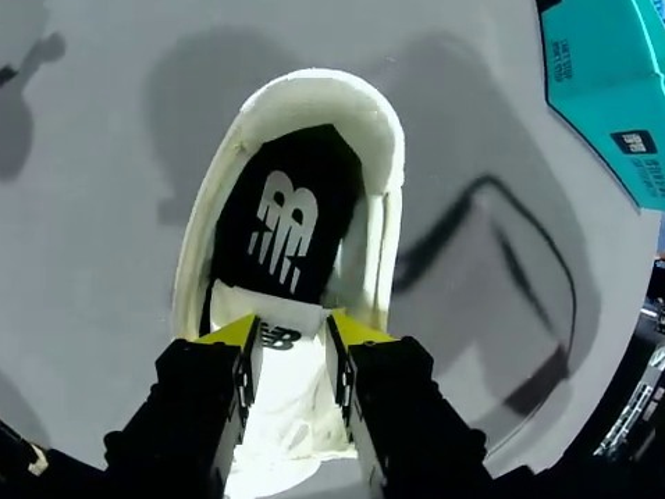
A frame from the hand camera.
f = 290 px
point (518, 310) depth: 24.4 cm.
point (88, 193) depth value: 15.1 cm.
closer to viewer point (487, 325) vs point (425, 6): Point (425, 6).
